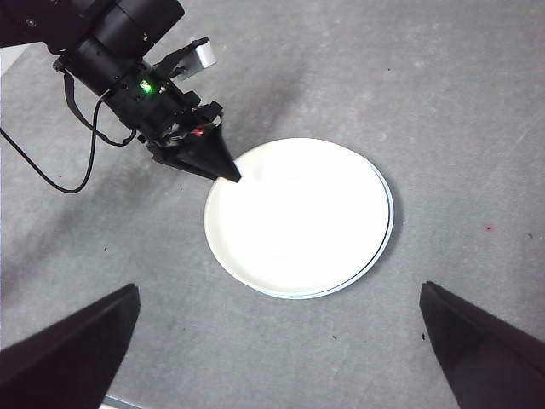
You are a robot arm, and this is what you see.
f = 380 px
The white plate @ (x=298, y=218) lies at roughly 45.4 cm from the camera.
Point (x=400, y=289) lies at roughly 38.5 cm from the camera.
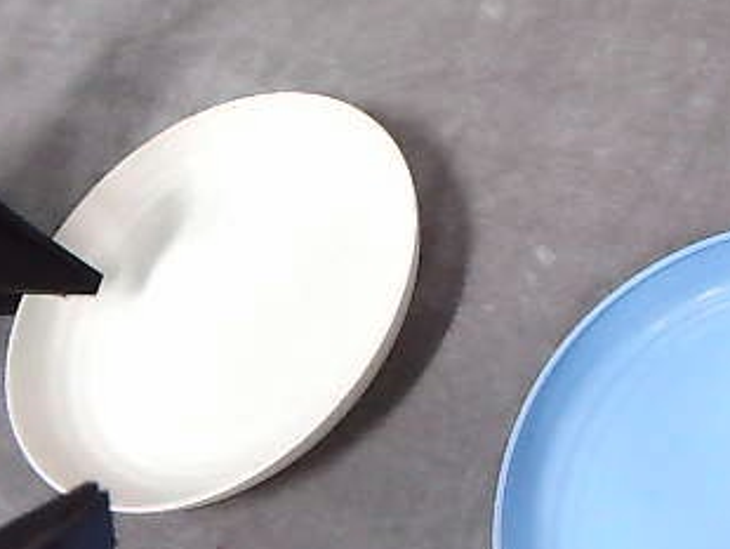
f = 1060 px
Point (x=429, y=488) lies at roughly 38.9 cm from the camera.
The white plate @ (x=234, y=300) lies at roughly 47.3 cm from the camera.
